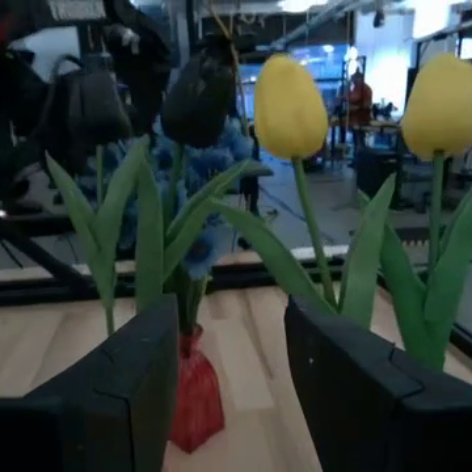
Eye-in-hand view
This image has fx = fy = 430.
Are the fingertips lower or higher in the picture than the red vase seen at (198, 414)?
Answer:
Higher.
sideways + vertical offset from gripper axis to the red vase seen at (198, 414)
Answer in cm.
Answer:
Left 0.8 centimeters, down 22.9 centimeters.
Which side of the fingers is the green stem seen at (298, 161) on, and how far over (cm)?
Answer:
Right 3.6 centimeters.
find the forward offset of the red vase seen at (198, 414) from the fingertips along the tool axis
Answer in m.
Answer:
Roughly 0.207 meters.
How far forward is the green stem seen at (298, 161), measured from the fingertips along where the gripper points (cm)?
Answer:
Roughly 9.9 centimeters.
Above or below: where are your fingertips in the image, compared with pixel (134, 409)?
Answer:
Above.
